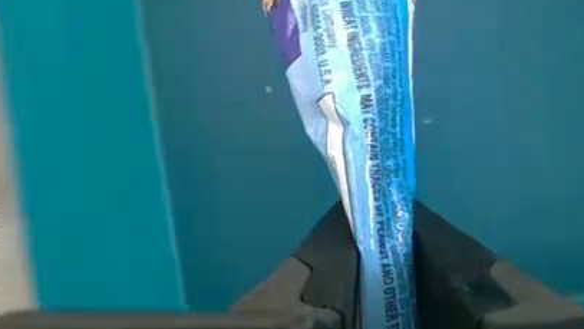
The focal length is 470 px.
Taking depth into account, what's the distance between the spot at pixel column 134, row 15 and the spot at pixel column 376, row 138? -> 13.4 cm
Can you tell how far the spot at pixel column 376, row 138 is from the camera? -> 8.3 cm
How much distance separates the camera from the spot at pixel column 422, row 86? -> 16.6 cm
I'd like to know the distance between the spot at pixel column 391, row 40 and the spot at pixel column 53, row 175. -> 10.3 cm
